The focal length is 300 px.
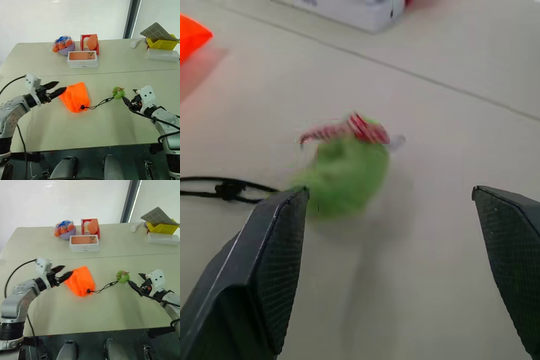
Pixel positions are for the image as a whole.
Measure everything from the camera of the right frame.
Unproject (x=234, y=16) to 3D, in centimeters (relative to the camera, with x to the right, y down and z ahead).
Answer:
(-14.0, -18.3, 32.9)

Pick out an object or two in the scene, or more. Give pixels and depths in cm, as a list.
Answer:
- ball (348, 176): 14.4 cm

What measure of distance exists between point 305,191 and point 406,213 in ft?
0.269

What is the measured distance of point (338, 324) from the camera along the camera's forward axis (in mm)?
123

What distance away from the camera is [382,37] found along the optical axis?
0.335 meters

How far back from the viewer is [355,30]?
33.8cm

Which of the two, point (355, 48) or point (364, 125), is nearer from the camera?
point (364, 125)

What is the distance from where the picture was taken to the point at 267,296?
6.3 centimetres

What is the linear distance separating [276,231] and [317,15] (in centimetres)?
35.1

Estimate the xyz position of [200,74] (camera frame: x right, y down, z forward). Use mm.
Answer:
(-134, -89, 247)

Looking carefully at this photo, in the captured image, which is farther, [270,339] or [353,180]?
[353,180]

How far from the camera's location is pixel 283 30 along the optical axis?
318mm

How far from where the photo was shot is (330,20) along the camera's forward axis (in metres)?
0.347

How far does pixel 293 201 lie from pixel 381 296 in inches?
2.94

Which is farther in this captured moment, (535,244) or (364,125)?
(364,125)

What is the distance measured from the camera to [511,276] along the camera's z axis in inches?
3.01

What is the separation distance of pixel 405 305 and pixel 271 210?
0.087 meters

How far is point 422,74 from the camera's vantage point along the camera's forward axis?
0.291m
